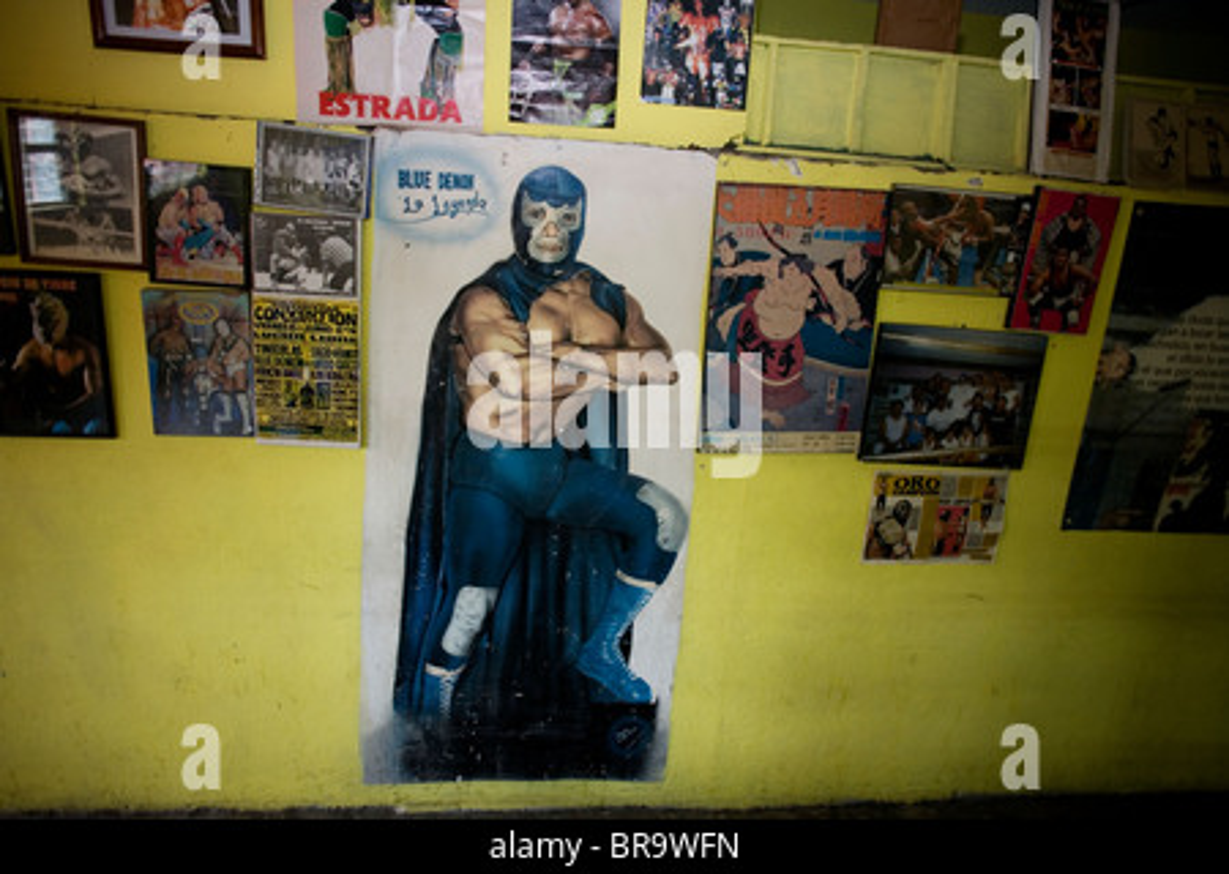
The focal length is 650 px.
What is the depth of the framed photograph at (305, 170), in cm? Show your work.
Edges: (253, 172), (371, 171)
Physical size ≈ 34.5 cm
Size in pixels = √((371 − 253)² + (172 − 171)²) = 118 px
Depth = focal length × physical size / size in pixels = 650 × 34.5 / 118 = 190.0 cm
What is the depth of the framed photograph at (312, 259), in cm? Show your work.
Edges: (251, 254), (359, 254)
Physical size ≈ 32.5 cm
Size in pixels = 359 − 251 = 108 px
Depth = focal length × physical size / size in pixels = 650 × 32.5 / 108 = 195.6 cm
